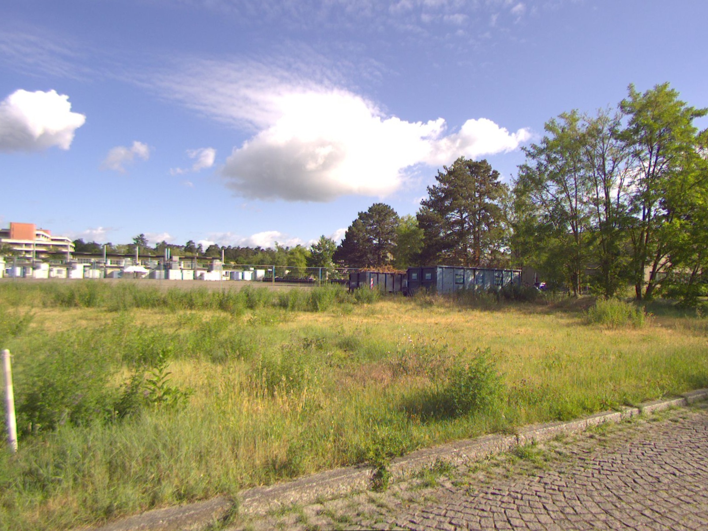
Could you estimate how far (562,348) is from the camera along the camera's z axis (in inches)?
317

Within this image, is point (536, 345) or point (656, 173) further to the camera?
point (656, 173)

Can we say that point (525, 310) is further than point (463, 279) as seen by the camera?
No

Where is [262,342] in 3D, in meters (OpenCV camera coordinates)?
(-1.81, 1.46, 8.72)

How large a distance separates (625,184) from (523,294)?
9397 millimetres

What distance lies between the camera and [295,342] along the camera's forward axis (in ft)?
30.3

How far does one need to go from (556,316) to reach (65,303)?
16.5 meters

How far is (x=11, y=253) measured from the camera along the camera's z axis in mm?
23914

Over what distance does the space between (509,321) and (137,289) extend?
12.6m

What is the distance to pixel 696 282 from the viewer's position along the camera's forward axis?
17.7 m

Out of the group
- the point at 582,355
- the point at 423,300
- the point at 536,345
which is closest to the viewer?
the point at 582,355

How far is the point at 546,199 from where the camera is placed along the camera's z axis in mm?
25102

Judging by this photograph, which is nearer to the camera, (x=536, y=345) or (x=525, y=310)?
(x=536, y=345)

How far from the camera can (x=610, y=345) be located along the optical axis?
8.00m

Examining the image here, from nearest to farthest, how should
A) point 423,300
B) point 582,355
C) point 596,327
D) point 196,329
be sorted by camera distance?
point 582,355
point 196,329
point 596,327
point 423,300

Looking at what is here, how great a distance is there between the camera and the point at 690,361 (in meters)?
6.85

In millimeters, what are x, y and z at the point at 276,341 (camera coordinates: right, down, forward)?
(-1551, 1482, 8847)

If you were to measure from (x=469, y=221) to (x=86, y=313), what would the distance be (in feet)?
183

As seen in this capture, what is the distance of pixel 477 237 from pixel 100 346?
193ft

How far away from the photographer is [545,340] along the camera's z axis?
29.6 feet

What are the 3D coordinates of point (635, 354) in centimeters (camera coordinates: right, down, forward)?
(446, 136, 669)

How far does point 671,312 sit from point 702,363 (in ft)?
35.5

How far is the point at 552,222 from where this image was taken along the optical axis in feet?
79.1
